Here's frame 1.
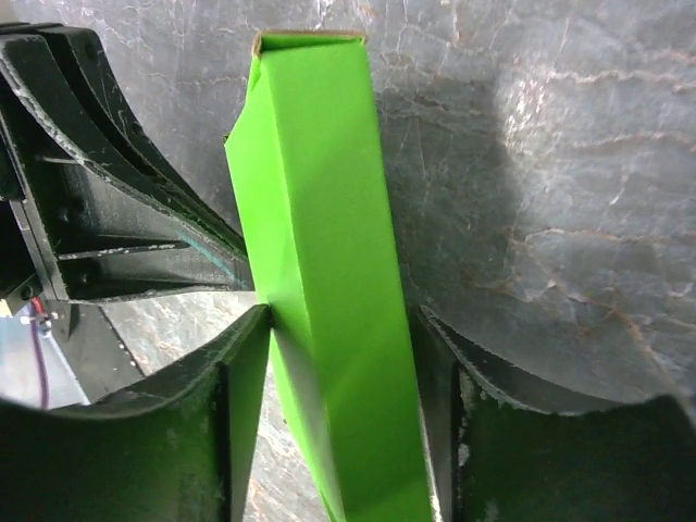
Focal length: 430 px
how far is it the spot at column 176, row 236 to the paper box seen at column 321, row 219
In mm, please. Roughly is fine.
97 mm

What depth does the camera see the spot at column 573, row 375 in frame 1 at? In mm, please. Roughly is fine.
124 mm

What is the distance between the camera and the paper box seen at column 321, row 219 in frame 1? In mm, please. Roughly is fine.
98 mm

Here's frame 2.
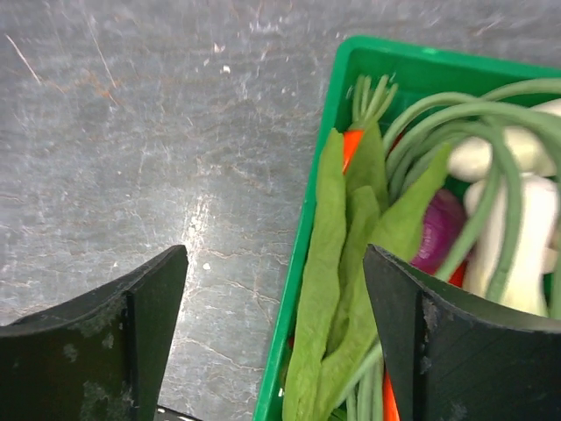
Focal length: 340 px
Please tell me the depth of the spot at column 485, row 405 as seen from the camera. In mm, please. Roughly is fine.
69 mm

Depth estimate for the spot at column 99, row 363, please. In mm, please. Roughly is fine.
78 mm

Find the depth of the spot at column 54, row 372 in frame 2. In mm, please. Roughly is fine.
63 mm

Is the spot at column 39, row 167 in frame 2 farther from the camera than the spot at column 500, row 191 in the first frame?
yes

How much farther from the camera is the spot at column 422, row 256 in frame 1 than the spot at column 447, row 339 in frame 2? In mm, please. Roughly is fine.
70 mm

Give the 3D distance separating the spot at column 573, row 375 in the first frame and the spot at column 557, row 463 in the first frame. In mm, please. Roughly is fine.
82 mm

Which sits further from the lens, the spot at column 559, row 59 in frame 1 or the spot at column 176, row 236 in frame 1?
the spot at column 176, row 236 in frame 1

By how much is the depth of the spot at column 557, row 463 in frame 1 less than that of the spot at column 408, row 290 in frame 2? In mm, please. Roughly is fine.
48 mm

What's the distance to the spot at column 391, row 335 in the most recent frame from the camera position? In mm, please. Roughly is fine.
117 mm

